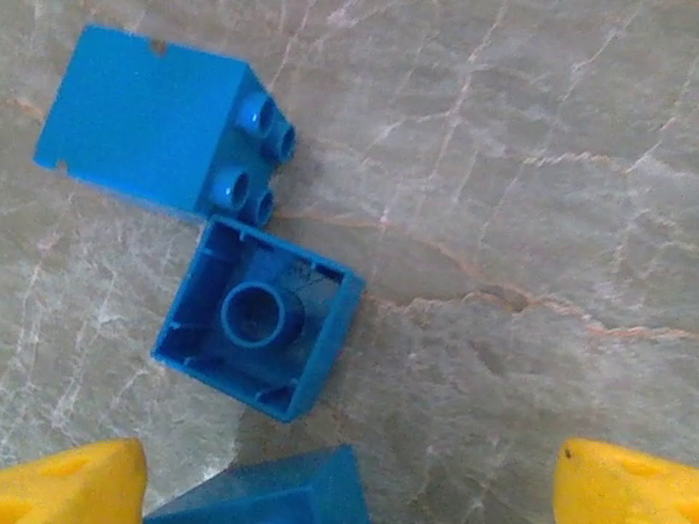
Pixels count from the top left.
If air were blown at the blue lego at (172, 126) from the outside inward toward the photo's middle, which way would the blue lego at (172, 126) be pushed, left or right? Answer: right
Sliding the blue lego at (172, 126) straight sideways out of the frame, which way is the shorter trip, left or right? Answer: left
